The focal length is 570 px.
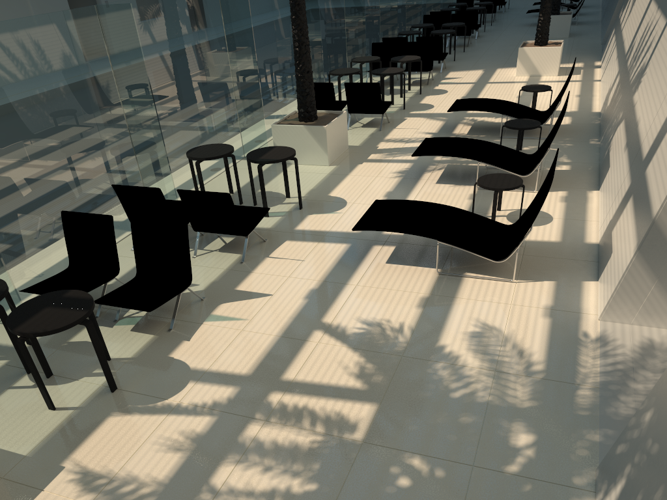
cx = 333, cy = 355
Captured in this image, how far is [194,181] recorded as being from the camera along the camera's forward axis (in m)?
8.48

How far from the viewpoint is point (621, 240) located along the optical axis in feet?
18.2

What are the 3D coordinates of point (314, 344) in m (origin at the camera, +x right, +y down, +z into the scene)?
(-0.18, -0.11, 5.38)

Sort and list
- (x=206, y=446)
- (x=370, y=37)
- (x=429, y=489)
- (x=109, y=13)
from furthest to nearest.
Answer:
(x=370, y=37) > (x=109, y=13) > (x=206, y=446) > (x=429, y=489)

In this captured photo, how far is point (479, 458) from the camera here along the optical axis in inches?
160

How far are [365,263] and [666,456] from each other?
4254 mm

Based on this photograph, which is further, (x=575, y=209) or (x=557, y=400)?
(x=575, y=209)

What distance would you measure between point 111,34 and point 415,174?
15.2 feet

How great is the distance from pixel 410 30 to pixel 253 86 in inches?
376

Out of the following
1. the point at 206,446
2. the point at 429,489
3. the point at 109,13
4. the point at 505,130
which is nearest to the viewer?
the point at 429,489

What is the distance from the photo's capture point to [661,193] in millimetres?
4731

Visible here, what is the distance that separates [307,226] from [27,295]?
137 inches

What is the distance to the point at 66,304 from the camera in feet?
15.6

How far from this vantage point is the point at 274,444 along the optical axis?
14.2 feet

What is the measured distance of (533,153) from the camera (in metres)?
8.57

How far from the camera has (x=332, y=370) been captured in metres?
5.03

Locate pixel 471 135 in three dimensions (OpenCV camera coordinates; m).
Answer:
(2.54, -4.05, 10.46)

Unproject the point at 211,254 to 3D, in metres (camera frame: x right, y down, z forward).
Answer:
(-1.53, -1.27, 7.12)

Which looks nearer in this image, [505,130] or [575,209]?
[575,209]

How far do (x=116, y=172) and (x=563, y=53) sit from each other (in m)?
14.4

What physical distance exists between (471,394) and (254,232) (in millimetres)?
3677

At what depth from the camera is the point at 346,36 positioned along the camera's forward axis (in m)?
13.8

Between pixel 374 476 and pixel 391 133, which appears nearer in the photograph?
pixel 374 476
